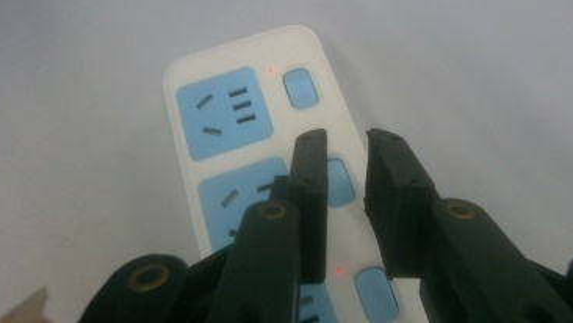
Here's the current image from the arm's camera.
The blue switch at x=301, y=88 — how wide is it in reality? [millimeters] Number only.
11

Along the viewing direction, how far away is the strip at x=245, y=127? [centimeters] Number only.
13.8

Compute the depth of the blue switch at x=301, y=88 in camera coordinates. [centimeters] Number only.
14.5

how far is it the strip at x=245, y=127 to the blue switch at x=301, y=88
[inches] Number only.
1.1

